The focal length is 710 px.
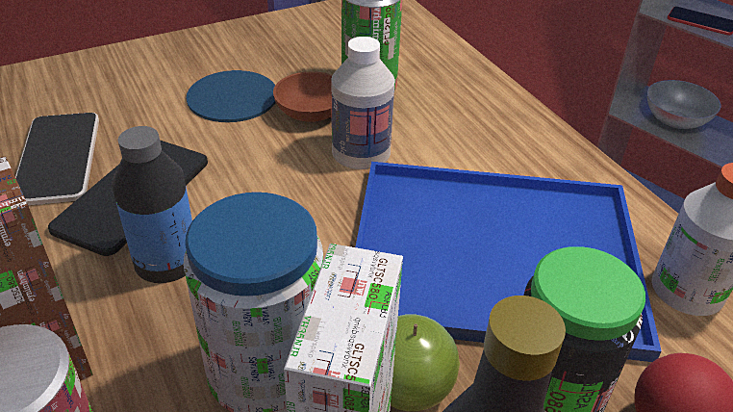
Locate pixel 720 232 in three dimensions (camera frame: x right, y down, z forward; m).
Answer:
(0.266, 0.020, 0.535)

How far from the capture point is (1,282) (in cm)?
43.8

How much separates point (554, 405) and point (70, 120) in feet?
1.901

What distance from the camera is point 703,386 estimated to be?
461 millimetres

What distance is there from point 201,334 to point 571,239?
0.354 meters

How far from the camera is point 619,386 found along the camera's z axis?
1.763 ft

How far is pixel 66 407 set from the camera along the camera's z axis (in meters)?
0.411

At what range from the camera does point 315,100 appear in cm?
81.1

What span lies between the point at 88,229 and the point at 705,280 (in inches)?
20.67

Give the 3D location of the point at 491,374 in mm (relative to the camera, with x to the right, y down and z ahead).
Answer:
(51, 70, 293)

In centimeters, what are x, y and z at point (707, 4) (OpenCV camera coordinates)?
(85.9, -50.8, 179.2)

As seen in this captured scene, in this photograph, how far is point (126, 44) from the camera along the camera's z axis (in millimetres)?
904

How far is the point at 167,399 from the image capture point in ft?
1.700

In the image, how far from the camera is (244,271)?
0.417 metres

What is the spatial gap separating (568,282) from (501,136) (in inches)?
14.53

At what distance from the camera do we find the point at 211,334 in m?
0.452

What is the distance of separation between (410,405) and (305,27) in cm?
60.8

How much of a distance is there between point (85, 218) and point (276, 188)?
0.179 m
